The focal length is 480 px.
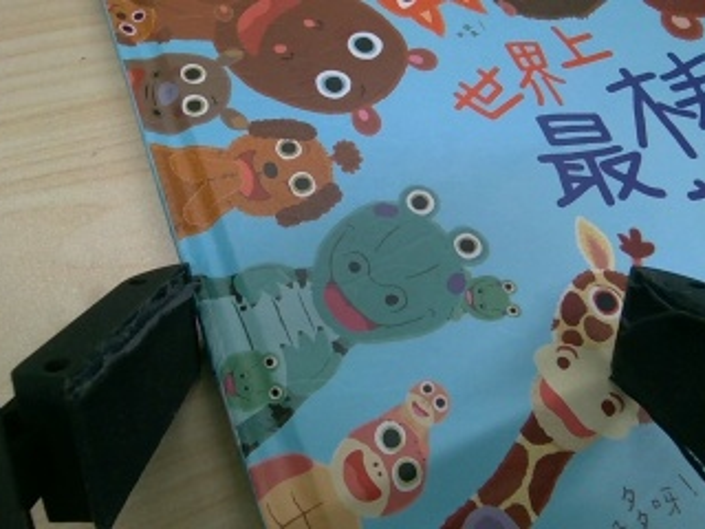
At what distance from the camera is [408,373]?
9.5cm

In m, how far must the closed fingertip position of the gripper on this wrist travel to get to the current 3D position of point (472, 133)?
0.047

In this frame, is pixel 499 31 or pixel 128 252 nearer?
pixel 128 252

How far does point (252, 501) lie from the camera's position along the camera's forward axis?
0.087 m

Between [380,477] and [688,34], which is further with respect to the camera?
[688,34]

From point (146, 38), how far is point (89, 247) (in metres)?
0.057

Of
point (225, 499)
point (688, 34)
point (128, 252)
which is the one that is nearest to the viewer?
point (225, 499)

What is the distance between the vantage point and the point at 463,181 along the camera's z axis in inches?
4.56

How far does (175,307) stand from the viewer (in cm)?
8.4

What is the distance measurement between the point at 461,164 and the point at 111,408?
0.091 meters

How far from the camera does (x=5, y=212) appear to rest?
11.1cm

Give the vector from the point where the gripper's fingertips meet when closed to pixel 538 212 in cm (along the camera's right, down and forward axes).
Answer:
(3.3, -2.0, 0.1)

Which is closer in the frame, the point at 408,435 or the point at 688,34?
the point at 408,435

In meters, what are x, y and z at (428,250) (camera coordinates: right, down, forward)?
(0.017, -0.003, 0.105)

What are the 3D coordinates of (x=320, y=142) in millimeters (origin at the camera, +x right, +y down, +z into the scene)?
(-8, -30, 116)

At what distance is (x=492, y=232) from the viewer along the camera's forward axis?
110 mm

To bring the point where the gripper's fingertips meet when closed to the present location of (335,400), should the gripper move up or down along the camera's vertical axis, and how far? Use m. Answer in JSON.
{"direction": "down", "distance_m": 0.019}

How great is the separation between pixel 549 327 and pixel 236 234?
7.0 centimetres

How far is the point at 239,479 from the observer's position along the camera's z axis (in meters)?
0.088

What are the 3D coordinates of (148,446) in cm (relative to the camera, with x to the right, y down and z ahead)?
(-3.2, 2.9, 7.6)

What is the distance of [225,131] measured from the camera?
0.115 metres

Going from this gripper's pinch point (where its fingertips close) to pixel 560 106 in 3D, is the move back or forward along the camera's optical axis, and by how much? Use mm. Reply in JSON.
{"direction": "forward", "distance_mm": 20}

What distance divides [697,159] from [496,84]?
0.060 metres

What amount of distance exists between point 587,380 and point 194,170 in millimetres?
95

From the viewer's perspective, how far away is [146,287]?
0.266ft

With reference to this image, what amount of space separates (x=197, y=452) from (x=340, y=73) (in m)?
0.098

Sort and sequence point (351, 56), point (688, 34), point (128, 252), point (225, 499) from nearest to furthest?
point (225, 499), point (128, 252), point (351, 56), point (688, 34)
